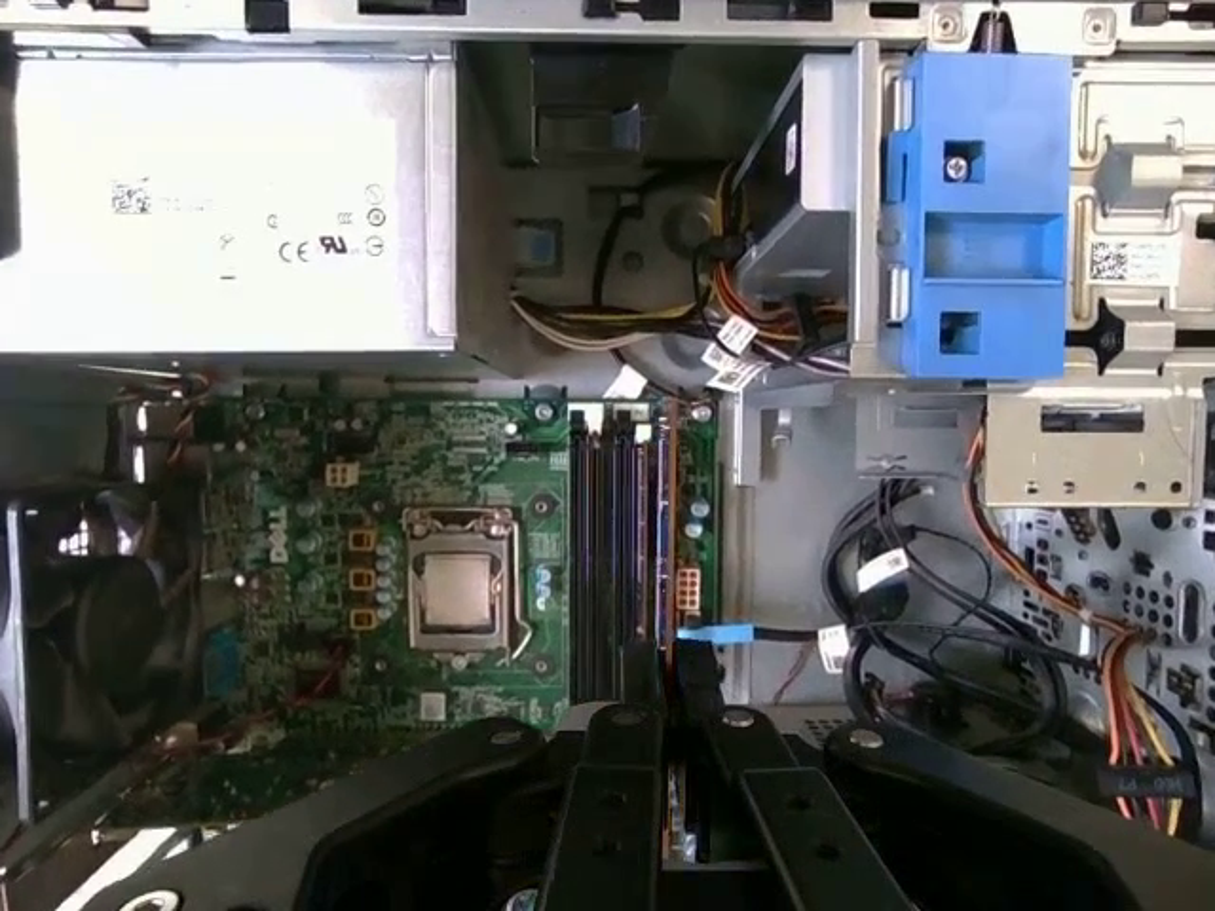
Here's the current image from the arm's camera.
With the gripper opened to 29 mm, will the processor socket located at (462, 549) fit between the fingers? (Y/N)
N.
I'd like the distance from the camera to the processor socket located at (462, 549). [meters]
0.343
